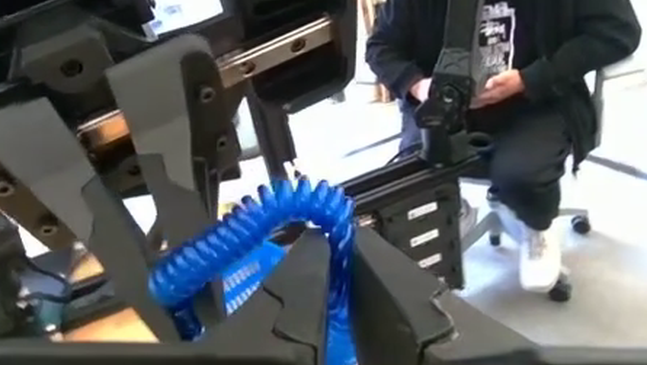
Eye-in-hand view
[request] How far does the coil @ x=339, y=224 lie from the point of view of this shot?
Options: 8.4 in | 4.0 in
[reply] 4.0 in
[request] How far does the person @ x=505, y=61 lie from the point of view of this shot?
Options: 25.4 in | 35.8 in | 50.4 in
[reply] 50.4 in
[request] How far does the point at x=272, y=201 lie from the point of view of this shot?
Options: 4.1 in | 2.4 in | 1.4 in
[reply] 4.1 in
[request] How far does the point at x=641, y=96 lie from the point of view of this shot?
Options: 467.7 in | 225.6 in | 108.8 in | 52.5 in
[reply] 108.8 in
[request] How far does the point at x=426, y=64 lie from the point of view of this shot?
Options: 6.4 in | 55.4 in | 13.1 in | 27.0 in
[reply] 55.4 in
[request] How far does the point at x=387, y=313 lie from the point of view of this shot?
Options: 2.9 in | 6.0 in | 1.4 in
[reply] 2.9 in
